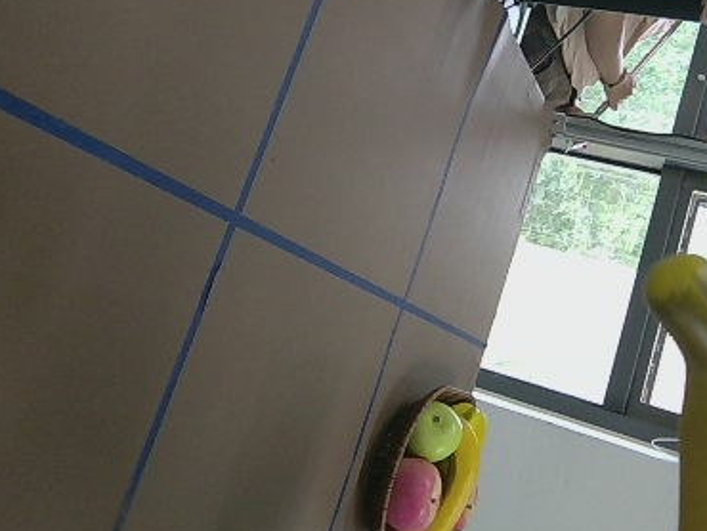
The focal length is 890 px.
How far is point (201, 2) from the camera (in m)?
0.606
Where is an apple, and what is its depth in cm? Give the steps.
Location: (417, 482)
Opposite edges: (390, 491), (437, 501)
Apparent size = sqrt((437 - 390)^2 + (501 - 491)^2) = 48 px
True size: about 5.8 cm
Depth = focal length * true size / apparent size = 890 * 5.8 / 48 = 107.5 cm
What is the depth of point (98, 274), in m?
0.568
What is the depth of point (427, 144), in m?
1.016
